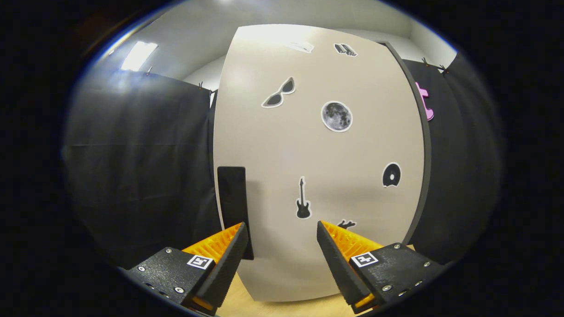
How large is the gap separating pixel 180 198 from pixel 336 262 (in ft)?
3.23

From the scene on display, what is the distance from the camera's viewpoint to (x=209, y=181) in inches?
38.46

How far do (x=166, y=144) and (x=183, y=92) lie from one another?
1.438ft

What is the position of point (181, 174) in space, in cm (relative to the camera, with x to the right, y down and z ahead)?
(-63.3, 11.2, 79.7)

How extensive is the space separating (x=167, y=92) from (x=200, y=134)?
43.3 cm

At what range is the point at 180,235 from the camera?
2.284 ft

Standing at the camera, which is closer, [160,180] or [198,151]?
[160,180]

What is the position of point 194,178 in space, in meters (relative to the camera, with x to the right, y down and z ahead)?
(-0.583, 0.148, 0.879)

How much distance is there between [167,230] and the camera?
2.030 ft

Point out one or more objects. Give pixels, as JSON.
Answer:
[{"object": "shut shoe cabinet door", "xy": [315, 165]}]

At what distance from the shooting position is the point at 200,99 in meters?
0.92

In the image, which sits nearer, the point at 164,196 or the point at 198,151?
the point at 164,196

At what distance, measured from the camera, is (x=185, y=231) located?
0.74 meters

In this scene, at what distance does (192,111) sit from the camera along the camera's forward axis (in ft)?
2.86

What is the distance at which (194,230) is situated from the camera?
0.81 metres

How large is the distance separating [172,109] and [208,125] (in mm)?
317

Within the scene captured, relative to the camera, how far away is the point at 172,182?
0.73 metres

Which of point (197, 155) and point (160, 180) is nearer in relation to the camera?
point (160, 180)
